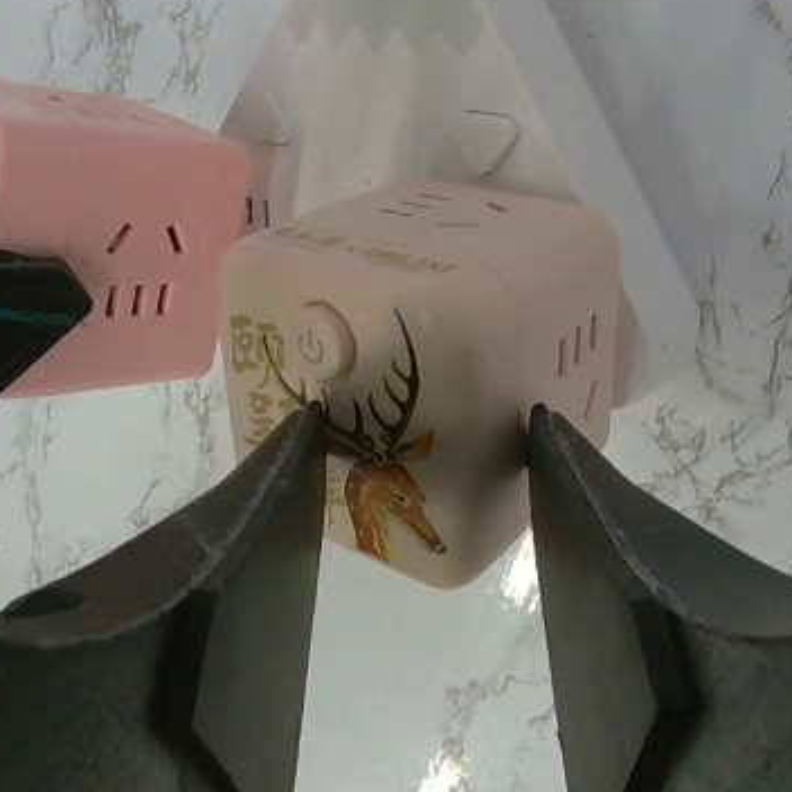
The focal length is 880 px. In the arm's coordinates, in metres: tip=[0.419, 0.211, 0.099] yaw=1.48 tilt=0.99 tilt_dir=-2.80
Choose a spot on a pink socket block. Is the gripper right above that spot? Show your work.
Pink socket block: pixel (100, 183)
Spot straight below the gripper: (428, 433)
Gap right in the picture ≈ -0.073 m
Gap up in the picture ≈ 0.047 m
Picture right, in the arm's axes = (cos(yaw), sin(yaw)) = (cos(1.48), sin(1.48)) = (0.091, 0.996)
Picture up, in the arm's axes = (-sin(yaw), cos(yaw)) = (-0.996, 0.091)
Move = gap right × picture right + gap up × picture up = -0.073 × (0.091, 0.996) + 0.047 × (-0.996, 0.091) = (-0.053, -0.068) m
Target = tip + move = (0.419, 0.211) + (-0.053, -0.068) = (0.366, 0.143) m
Length of the move = √((-0.053)² + (-0.068)²) = 0.086 m
Lined up (within 0.02 m)? 0.086 ≥ 0.02, so no
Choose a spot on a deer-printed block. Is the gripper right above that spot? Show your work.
Deer-printed block: pixel (426, 309)
Spot straight below the gripper: (428, 433)
Gap right in the picture ≈ 0.009 m
Gap up in the picture ≈ 0.021 m
Picture right, in the arm's axes = (cos(yaw), sin(yaw)) = (cos(1.48), sin(1.48)) = (0.091, 0.996)
Picture up, in the arm's axes = (-sin(yaw), cos(yaw)) = (-0.996, 0.091)
Move = gap right × picture right + gap up × picture up = 0.009 × (0.091, 0.996) + 0.021 × (-0.996, 0.091) = (-0.020, 0.011) m
Target = tip + move = (0.419, 0.211) + (-0.020, 0.011) = (0.399, 0.222) m
Length of the move = √((-0.020)² + 0.011²) = 0.023 m
Lined up (within 0.02 m)? 0.023 ≥ 0.02, so no
